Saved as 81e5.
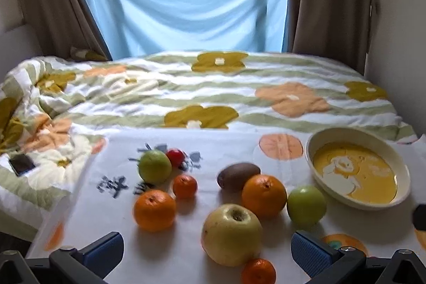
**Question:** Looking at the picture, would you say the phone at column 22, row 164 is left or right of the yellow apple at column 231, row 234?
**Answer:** left

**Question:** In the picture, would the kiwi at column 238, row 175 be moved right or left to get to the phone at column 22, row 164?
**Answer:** left

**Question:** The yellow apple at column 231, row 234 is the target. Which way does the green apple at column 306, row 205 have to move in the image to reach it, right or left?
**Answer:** left

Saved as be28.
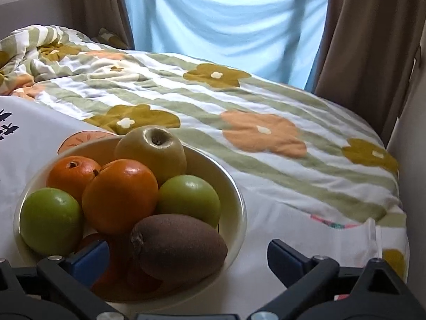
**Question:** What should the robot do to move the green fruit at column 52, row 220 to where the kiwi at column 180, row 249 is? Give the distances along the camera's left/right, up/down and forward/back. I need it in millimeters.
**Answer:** right 88 mm, then down 13 mm, then back 12 mm

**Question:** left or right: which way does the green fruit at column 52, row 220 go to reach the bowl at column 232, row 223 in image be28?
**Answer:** right

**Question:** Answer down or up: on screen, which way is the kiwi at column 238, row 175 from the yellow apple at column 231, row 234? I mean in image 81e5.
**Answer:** up

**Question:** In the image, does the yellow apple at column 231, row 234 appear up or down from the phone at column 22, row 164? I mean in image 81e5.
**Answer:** down

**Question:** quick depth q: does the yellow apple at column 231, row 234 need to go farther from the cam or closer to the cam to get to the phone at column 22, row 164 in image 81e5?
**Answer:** farther

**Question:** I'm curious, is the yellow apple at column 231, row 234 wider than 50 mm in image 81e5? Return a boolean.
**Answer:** true

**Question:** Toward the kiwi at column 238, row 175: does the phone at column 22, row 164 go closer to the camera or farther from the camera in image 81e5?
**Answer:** closer

